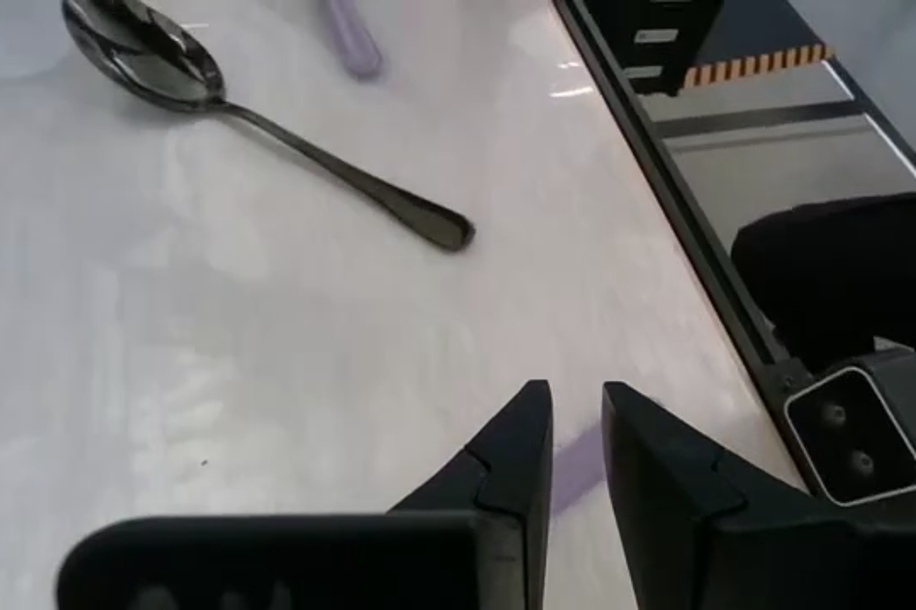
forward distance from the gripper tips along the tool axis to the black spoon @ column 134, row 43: 151 mm
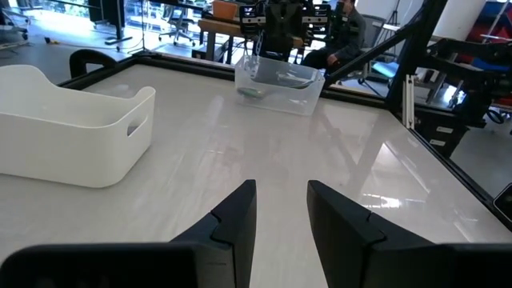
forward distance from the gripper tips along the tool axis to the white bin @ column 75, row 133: 141 mm
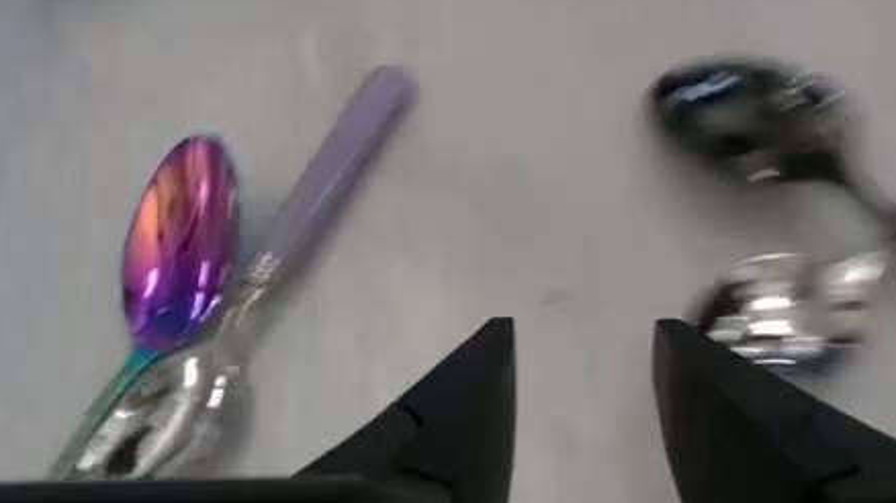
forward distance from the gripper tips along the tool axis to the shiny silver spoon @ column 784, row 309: 45 mm
